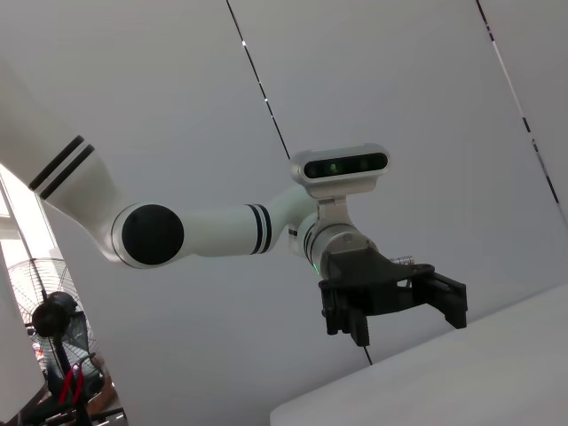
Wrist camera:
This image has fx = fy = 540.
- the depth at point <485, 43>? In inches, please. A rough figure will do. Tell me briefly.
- 36 in.
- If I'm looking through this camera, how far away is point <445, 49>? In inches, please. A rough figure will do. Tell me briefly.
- Close to 36 in.
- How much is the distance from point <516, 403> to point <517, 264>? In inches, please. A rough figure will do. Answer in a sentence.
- My estimate is 15 in.
